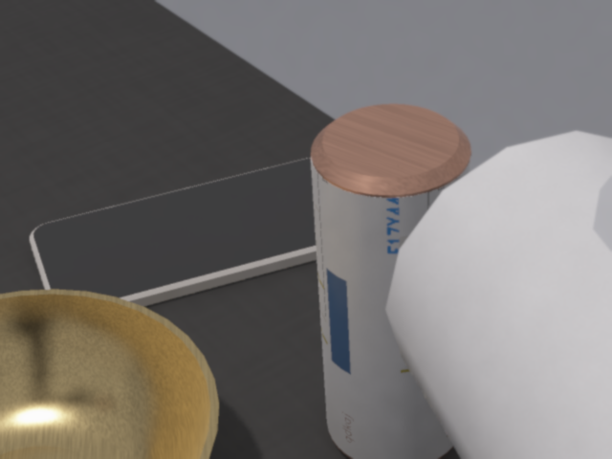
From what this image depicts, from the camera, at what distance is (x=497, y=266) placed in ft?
0.919

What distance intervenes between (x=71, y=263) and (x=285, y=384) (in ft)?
0.413

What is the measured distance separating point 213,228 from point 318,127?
0.111 m

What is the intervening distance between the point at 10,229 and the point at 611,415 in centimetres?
42.5

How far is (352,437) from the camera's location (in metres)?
0.465

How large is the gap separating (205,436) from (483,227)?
18.2 centimetres

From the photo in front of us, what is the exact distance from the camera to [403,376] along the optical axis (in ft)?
1.439

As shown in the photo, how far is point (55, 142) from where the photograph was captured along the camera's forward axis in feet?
2.211

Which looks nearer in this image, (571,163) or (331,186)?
(571,163)

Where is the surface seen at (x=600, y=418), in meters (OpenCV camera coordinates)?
(0.057, 0.037, 0.243)

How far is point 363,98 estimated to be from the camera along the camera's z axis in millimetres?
2396

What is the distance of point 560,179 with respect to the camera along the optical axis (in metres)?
0.291

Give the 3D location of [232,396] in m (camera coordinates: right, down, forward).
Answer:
(-0.030, 0.068, 0.510)

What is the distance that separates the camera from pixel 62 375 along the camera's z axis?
0.500m

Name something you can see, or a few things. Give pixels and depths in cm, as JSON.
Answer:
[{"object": "can", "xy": [357, 259], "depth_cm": 41.2}]

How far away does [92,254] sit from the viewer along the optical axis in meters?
0.578

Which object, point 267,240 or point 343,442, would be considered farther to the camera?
point 267,240

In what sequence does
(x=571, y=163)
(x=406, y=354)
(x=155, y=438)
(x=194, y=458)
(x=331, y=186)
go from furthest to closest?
1. (x=155, y=438)
2. (x=194, y=458)
3. (x=331, y=186)
4. (x=406, y=354)
5. (x=571, y=163)
